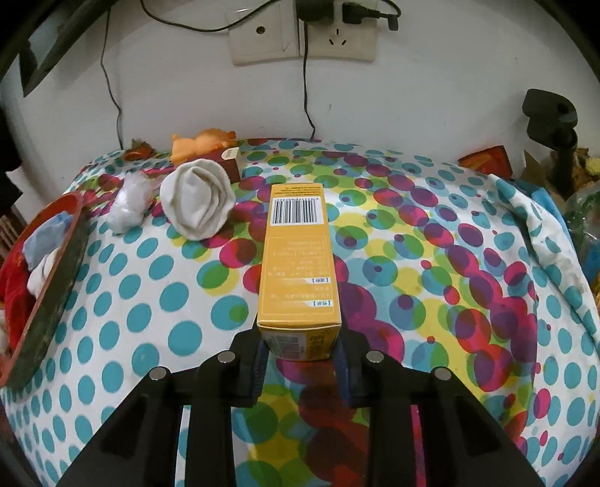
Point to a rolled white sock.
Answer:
[198,198]

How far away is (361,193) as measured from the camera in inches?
7.95

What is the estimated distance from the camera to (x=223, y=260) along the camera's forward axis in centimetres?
16.2

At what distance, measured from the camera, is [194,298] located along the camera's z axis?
0.142m

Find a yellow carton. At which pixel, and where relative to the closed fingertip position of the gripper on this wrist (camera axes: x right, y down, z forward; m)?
(297, 262), offset (-0.002, -0.033, -0.038)

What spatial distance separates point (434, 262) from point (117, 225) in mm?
283

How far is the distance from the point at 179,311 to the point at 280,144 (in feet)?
0.767

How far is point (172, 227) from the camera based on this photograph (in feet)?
0.621

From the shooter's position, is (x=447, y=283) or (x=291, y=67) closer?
(x=447, y=283)

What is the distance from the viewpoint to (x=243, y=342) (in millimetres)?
84

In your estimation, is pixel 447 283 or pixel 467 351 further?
pixel 447 283

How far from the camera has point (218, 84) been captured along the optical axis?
23.1 centimetres

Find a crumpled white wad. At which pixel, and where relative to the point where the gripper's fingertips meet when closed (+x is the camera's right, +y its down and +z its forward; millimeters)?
(129, 204), offset (-163, -85, 43)

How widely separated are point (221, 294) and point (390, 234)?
131 mm

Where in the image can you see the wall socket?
[300,36]

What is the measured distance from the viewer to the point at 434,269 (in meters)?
0.145

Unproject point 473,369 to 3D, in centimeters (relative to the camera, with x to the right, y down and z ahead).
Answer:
(10.4, 6.9, 9.6)

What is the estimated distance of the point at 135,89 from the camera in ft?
0.757

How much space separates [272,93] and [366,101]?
0.117 meters

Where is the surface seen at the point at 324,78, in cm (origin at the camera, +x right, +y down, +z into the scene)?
(2.9, -20.5, 21.1)

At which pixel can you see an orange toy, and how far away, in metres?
(202, 144), 0.223 metres

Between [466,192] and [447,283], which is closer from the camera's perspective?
[447,283]
